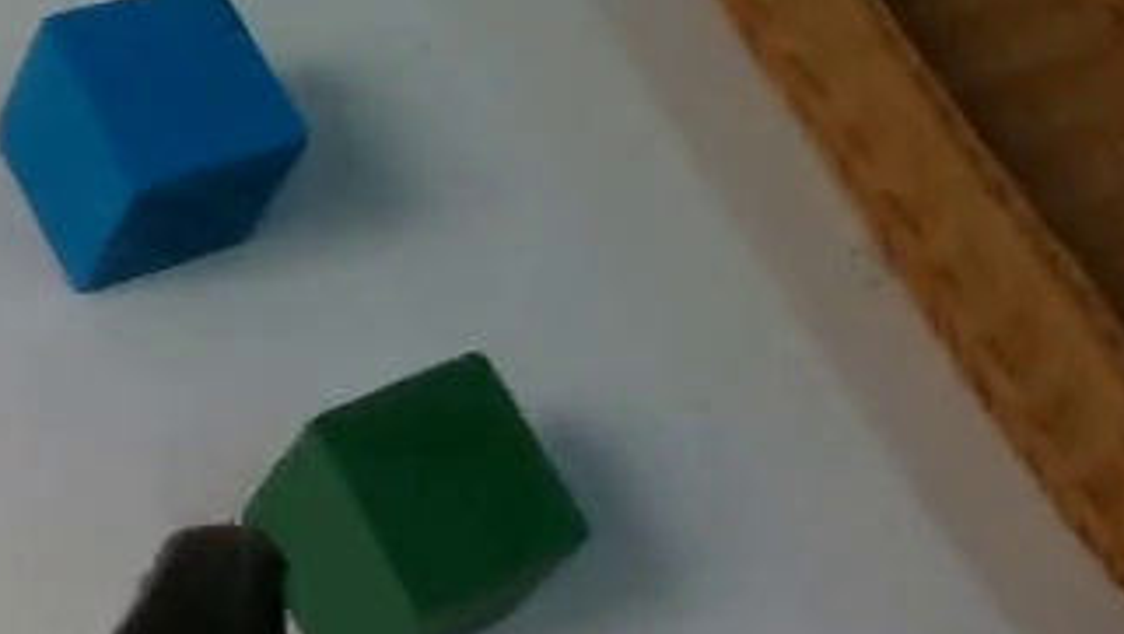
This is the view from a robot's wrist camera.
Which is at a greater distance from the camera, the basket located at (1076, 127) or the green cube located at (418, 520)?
the basket

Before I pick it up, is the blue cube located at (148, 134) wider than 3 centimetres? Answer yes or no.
yes

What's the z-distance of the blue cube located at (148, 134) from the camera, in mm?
499 millimetres

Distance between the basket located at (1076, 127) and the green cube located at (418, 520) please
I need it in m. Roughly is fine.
0.32 metres

